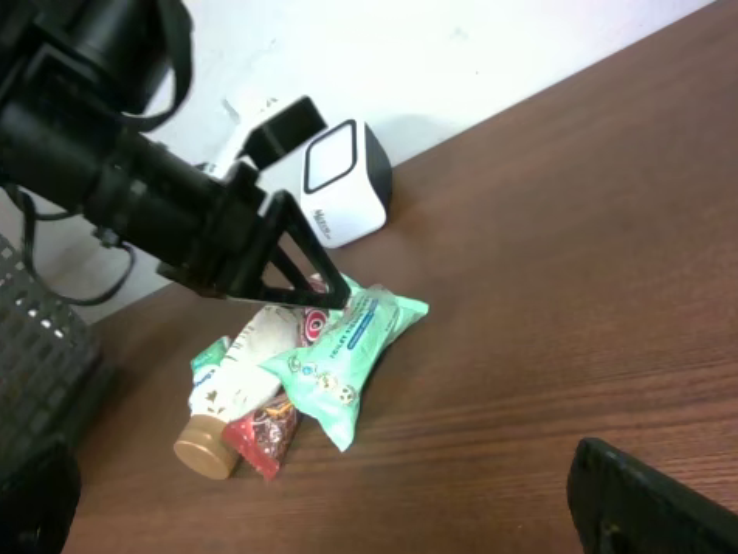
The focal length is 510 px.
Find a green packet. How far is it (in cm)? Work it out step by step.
Position in the image: (323, 371)
Endpoints: (300, 410), (409, 298)
Size in pixels = √((409 − 300)² + (410 − 298)²) = 156 px
Physical size ≈ 11.5 cm
Depth = focal length × physical size ÷ size in pixels = 510 × 11.5 ÷ 156 = 37.6 cm
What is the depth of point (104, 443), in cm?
57.4
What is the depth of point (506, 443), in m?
0.268
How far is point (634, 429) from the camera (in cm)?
23.3
